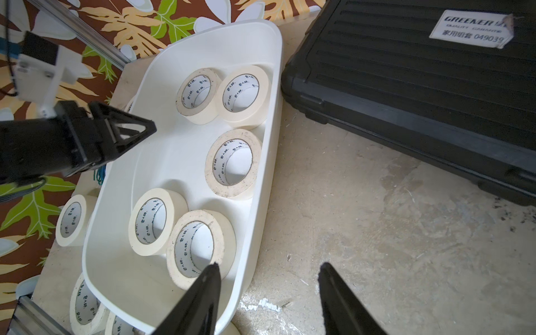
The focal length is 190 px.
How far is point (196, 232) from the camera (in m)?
0.35
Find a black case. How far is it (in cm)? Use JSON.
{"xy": [440, 99], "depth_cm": 20.0}
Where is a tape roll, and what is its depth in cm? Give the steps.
Position in the image: (187, 265)
Endpoints: (166, 257), (234, 236)
Span in pixels = √((234 - 166)² + (257 - 236)²) = 71 px
Real span ≈ 12.2 cm
Depth = focal length × real span / span in pixels = 190 × 12.2 / 71 = 32.6 cm
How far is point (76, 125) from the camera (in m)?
0.20
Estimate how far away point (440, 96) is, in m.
0.20
